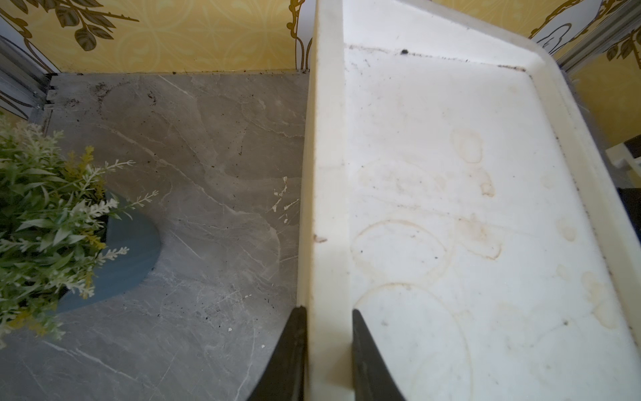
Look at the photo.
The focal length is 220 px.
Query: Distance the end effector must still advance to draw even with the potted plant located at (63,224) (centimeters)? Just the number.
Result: 7.6
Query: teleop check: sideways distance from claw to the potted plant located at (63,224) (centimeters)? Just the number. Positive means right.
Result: -19.0
